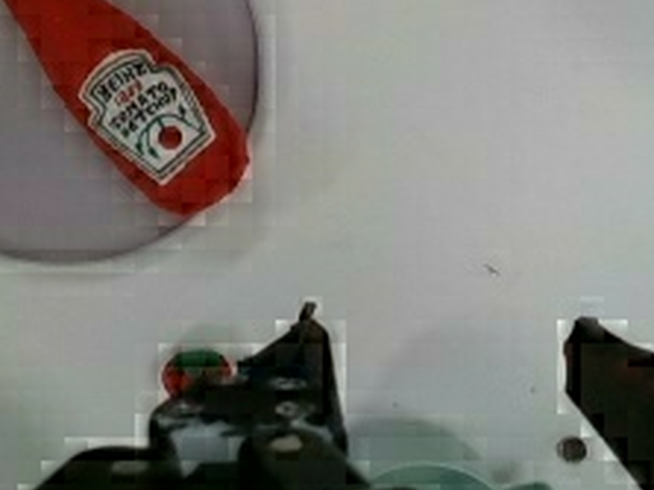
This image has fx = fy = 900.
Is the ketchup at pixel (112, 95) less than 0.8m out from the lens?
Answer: Yes.
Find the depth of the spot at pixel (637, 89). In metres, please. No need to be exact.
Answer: About 0.54m.
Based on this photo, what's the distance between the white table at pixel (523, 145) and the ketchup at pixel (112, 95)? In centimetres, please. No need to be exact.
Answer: About 24cm.
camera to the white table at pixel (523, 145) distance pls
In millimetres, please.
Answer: About 542mm.
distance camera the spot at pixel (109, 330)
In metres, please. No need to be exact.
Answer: About 0.54m.
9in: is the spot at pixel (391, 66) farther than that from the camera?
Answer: Yes.
